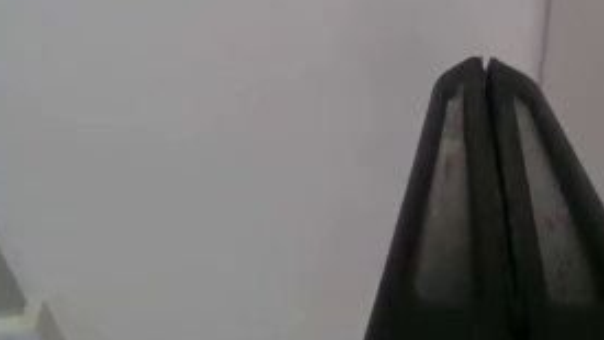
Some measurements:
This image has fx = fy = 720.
From the camera, the spot at pixel (25, 334) is more distant than the spot at pixel (192, 64) by 7.0 inches.
The distance from the camera to the spot at pixel (104, 60) is 22.6 inches.
The direct distance between the spot at pixel (192, 64) and the spot at pixel (117, 137) works out to 3.8 inches.
Between the spot at pixel (374, 51) and the spot at pixel (58, 209), the more distant from the lens is the spot at pixel (58, 209).
The camera depth at the spot at pixel (117, 137) is 24.6 inches.
Seen from the camera, the spot at pixel (231, 176) lies at a depth of 25.7 inches.
